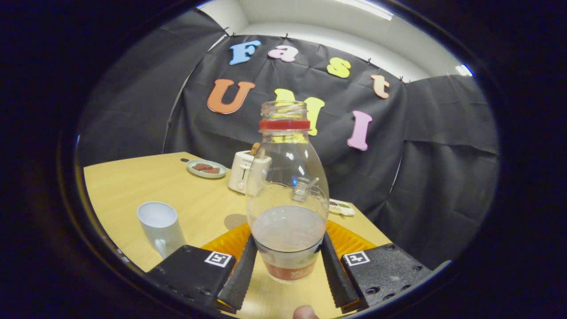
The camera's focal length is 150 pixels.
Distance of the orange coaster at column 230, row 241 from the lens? Depth: 9.4 cm.
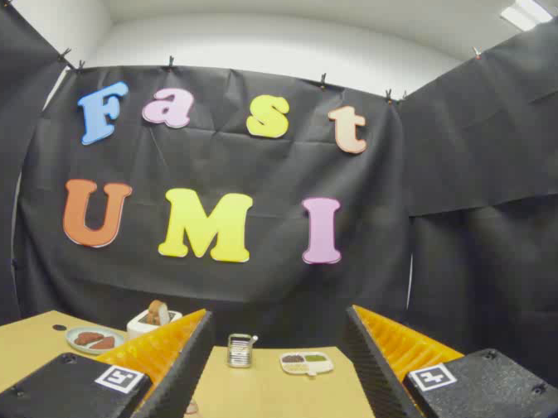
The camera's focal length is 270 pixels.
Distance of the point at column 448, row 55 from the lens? Depth: 179.7 cm.
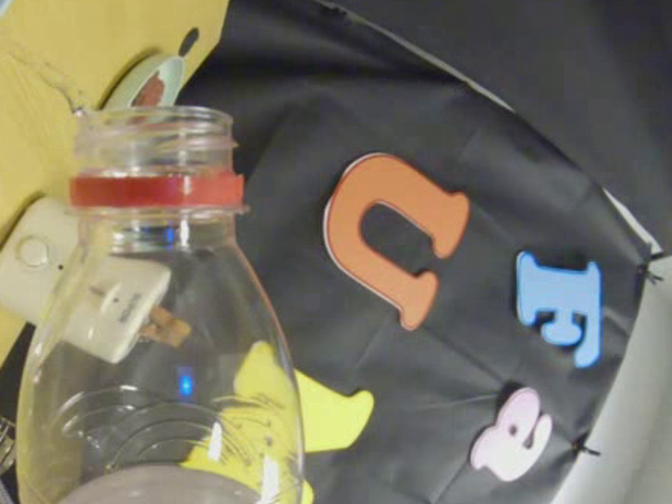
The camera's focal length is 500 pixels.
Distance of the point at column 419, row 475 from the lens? Depth: 98.8 cm.
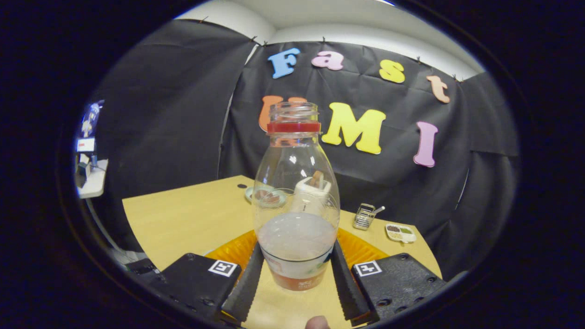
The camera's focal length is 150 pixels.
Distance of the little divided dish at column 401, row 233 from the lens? Depth: 48.3 cm.
